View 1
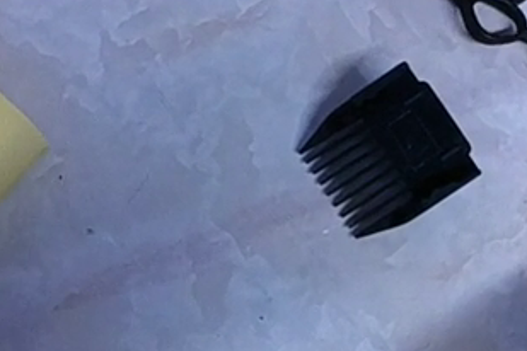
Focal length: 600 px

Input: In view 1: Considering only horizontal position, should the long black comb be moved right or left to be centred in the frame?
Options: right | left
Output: left
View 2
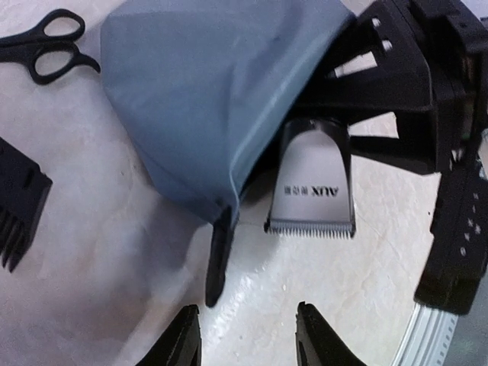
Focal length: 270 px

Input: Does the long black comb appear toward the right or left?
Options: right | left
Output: left
